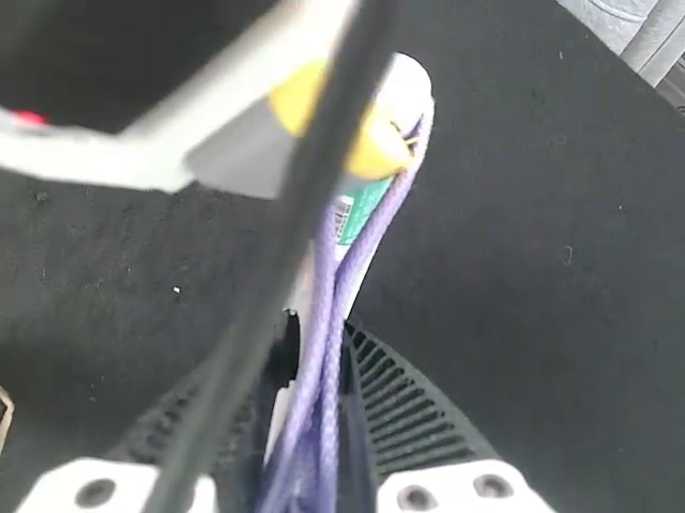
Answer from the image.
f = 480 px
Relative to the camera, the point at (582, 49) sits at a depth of 39.7 cm.
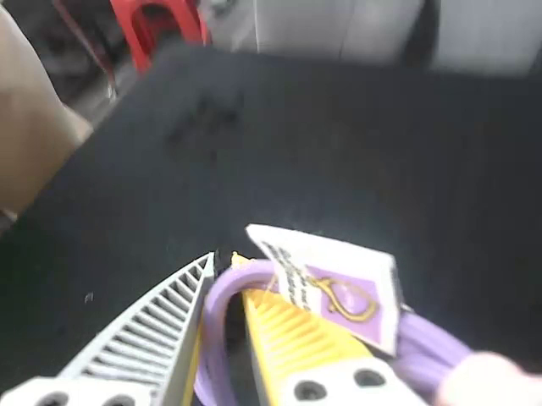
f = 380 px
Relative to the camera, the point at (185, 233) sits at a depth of 37.0 cm.
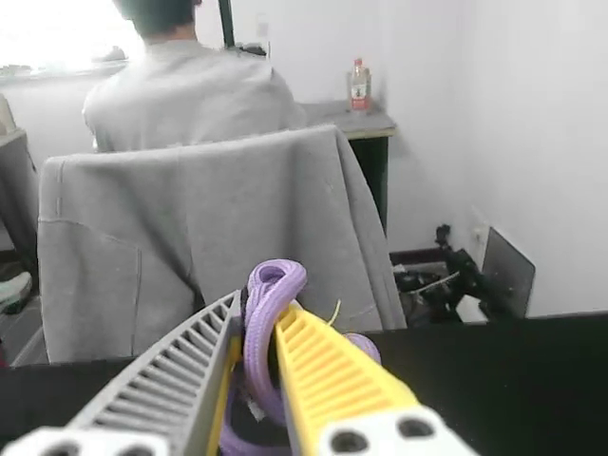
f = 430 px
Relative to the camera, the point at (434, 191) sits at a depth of 191.7 cm.
